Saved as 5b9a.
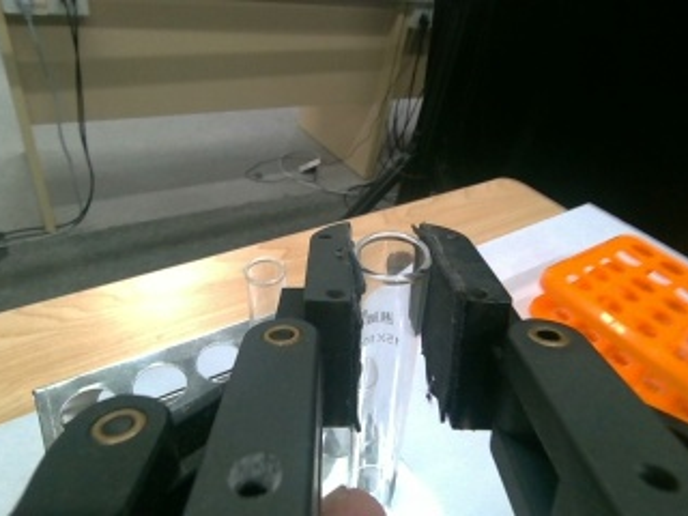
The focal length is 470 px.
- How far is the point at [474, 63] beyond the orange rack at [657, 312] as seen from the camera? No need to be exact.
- Something like 98 centimetres.
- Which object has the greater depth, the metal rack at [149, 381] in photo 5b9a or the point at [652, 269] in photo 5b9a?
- Looks like the point at [652, 269] in photo 5b9a.
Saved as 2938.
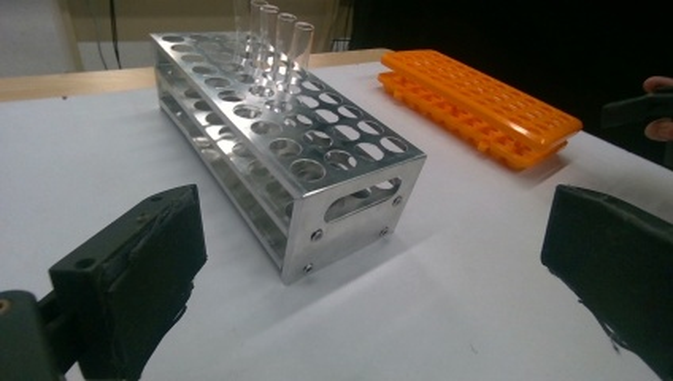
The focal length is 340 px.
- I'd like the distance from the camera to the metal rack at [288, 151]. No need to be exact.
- Close to 20 centimetres.
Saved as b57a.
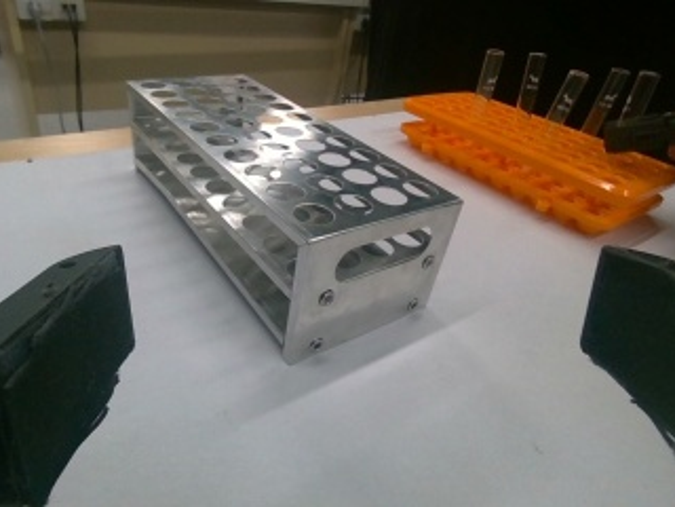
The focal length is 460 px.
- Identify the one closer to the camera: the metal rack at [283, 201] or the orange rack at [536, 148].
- Closer: the metal rack
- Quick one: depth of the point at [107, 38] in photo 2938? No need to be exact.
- Looks like 130 centimetres.
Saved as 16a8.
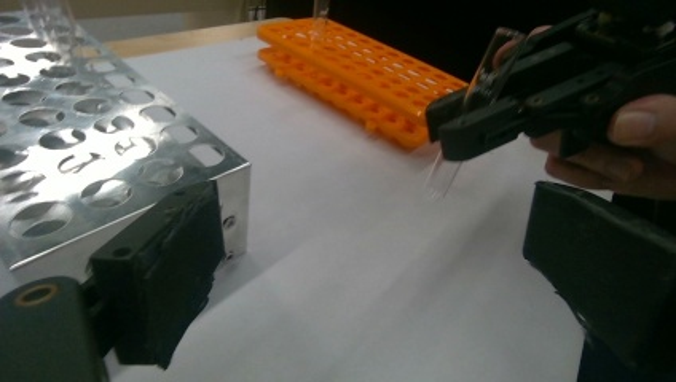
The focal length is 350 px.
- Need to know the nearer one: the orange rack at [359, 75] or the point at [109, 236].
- Should be the point at [109, 236].
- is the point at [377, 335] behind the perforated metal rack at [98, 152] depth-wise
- Yes
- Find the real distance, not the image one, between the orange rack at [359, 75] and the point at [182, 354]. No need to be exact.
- Straight line: 29 centimetres.
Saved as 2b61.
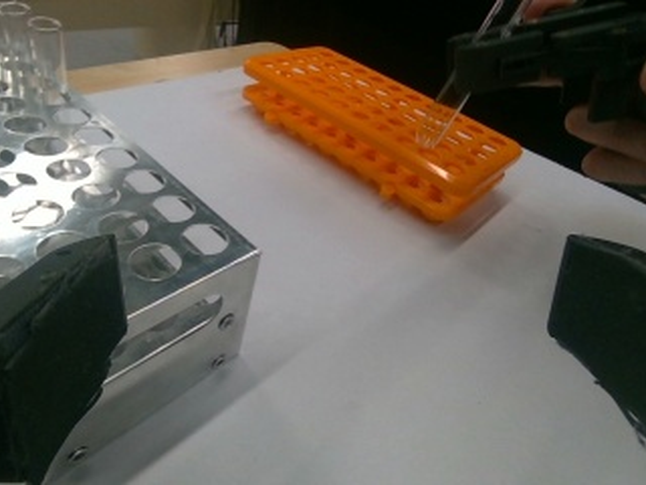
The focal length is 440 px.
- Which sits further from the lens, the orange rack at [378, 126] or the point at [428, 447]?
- It's the orange rack at [378, 126].
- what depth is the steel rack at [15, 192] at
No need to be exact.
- 17 centimetres from the camera.
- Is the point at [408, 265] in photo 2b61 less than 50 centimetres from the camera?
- Yes
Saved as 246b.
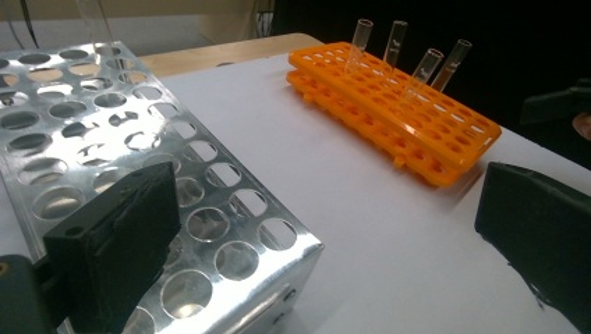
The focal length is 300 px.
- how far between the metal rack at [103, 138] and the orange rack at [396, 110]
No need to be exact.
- About 27 centimetres, straight-line.
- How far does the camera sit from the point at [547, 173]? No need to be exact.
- Close to 38 centimetres.
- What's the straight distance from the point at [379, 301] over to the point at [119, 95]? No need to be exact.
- I'd say 22 centimetres.
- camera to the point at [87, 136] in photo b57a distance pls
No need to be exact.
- About 46 centimetres from the camera.
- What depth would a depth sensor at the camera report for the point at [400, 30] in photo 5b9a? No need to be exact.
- 157 centimetres.
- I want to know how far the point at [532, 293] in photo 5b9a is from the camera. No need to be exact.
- Its depth is about 37 centimetres.
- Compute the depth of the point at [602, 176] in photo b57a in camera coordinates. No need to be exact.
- About 39 centimetres from the camera.
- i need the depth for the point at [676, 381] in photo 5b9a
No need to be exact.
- It's about 26 centimetres away.
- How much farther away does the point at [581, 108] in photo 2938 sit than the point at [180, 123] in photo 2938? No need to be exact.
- 69 centimetres behind.
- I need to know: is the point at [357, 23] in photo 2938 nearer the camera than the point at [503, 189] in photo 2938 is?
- No
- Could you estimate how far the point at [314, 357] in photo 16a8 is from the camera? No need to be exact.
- Around 18 centimetres.
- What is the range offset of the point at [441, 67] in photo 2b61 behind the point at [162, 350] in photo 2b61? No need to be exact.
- By about 100 centimetres.
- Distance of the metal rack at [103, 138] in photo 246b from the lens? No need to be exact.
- Approximately 17 centimetres.
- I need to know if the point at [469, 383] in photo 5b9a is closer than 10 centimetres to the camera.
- Yes
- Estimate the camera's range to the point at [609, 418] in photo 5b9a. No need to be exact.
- I'd estimate 6 centimetres.
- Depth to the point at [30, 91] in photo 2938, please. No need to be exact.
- Approximately 34 centimetres.
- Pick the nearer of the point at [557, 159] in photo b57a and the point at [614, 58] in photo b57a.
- The point at [557, 159] in photo b57a is nearer the lens.
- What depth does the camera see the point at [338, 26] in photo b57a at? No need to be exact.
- I'd say 180 centimetres.
